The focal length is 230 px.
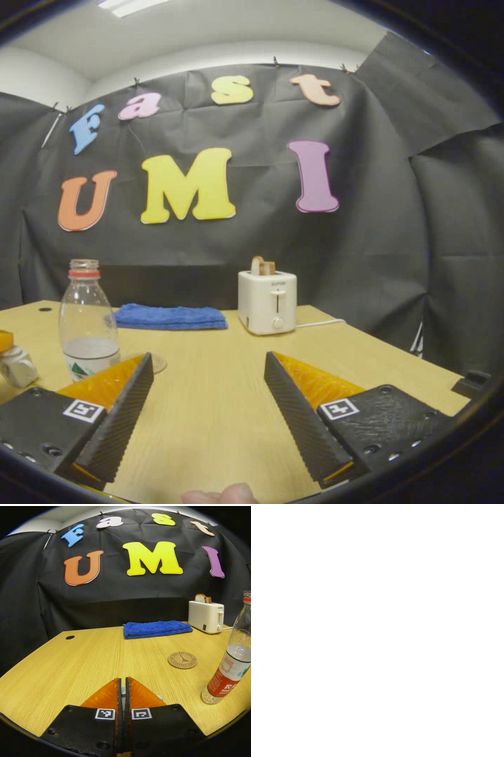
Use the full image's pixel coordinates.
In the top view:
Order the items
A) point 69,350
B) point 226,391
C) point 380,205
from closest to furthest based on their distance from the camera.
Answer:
point 69,350 < point 226,391 < point 380,205

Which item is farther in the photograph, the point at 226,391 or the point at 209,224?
the point at 209,224

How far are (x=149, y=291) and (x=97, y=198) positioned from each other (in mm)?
539

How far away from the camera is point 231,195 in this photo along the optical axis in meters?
0.788

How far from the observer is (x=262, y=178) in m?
0.791

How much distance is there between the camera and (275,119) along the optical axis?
823 millimetres

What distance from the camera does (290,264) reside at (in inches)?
30.77

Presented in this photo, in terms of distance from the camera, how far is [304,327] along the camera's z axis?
610mm

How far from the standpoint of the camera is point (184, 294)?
776mm

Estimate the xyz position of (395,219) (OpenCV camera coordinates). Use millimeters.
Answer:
(584, -146, 753)

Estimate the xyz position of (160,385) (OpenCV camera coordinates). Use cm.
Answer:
(-13.6, 24.7, 28.0)

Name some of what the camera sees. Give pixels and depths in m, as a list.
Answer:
- bottle (87, 329): 0.162 m

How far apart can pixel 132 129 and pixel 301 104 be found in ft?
2.755

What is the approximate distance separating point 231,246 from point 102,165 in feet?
2.562

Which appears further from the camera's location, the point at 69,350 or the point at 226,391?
the point at 226,391

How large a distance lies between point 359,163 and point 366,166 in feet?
0.119

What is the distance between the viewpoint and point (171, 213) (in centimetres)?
78.7

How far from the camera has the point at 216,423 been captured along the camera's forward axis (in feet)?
0.646
